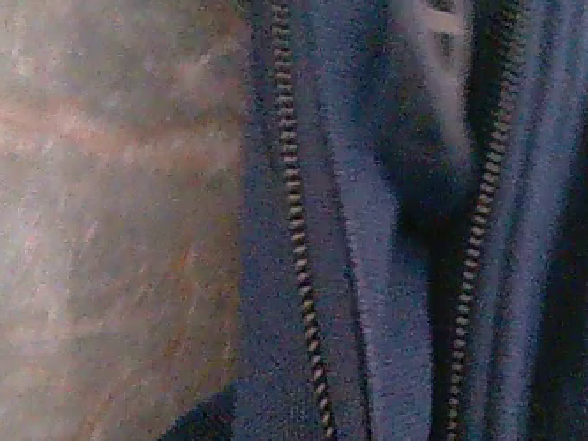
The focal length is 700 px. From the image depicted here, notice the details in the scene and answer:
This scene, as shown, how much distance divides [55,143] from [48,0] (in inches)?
1.08

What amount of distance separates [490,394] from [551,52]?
0.051 meters

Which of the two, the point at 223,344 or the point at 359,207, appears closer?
the point at 359,207

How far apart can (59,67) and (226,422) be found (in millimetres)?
72

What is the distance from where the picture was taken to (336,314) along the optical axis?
82 mm

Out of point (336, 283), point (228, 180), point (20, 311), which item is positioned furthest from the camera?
point (228, 180)

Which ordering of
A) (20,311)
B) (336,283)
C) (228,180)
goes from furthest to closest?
(228,180) > (20,311) > (336,283)

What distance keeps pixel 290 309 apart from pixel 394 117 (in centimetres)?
2.9

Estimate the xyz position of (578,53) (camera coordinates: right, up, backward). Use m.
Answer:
(0.043, 0.026, -0.104)

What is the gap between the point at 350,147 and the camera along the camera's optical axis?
0.087 meters

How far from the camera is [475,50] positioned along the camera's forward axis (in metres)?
0.102

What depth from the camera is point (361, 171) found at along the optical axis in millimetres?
87

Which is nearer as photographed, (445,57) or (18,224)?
(445,57)

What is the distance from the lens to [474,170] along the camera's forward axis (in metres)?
0.094

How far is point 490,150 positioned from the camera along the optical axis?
0.096 meters

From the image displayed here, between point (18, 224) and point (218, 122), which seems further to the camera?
point (218, 122)

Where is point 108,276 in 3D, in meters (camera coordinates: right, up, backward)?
(-0.034, -0.010, -0.133)

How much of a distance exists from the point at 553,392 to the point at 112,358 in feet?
0.258

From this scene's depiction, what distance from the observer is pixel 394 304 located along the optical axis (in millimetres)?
89

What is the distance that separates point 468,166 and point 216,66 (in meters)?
0.074

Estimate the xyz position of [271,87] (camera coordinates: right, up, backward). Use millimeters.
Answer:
(-3, 17, -92)

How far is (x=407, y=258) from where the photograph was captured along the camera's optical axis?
3.67 inches

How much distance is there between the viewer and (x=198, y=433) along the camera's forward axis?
124 millimetres
